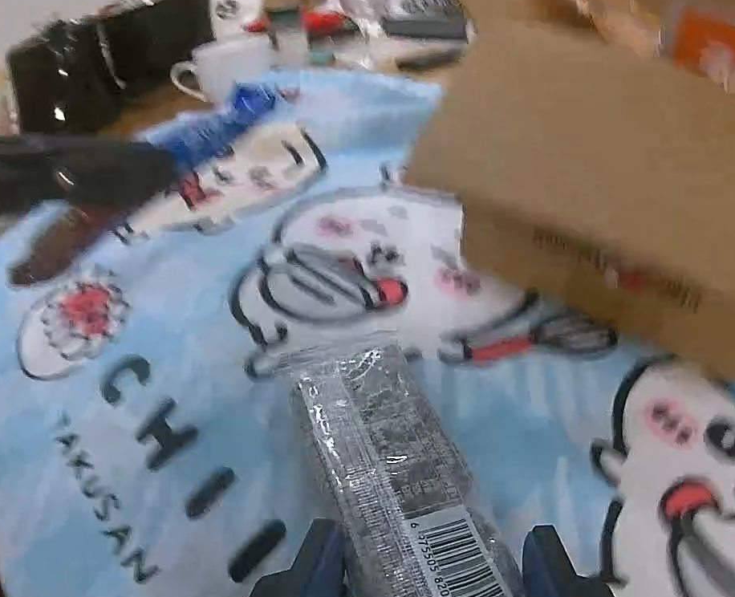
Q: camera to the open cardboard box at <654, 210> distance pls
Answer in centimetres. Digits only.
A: 11.3
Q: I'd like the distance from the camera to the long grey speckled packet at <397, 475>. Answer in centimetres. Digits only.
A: 13.4
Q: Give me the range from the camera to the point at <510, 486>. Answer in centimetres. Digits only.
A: 14.0
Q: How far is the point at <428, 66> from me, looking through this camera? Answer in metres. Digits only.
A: 0.547
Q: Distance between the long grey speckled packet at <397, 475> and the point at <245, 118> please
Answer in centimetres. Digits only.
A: 13.6
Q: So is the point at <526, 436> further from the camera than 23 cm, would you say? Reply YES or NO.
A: NO.
